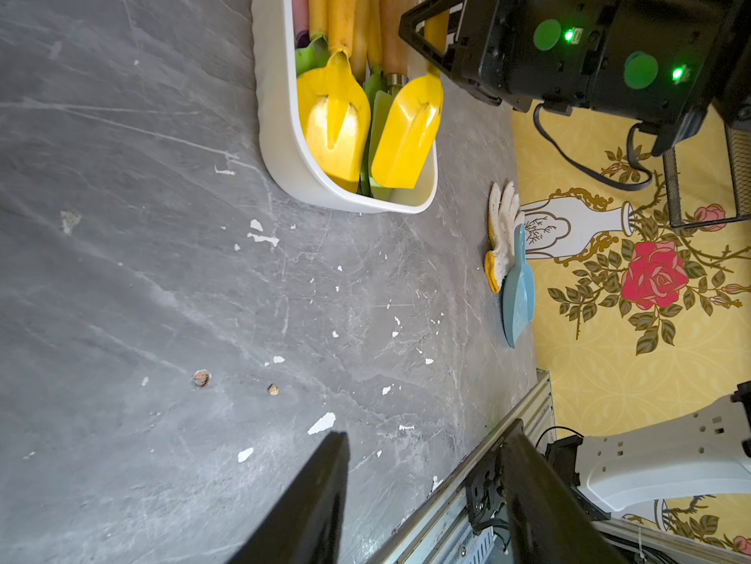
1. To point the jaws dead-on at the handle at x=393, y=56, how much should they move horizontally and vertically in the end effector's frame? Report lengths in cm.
left: 2 cm and up: 11 cm
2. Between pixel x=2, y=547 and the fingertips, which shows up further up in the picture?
the fingertips
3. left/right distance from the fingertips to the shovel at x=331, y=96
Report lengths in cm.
left: 6 cm
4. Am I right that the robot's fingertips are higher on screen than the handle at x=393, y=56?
no
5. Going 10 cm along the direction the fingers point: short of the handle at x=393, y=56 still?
yes
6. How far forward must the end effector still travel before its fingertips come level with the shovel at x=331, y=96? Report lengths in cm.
20 cm
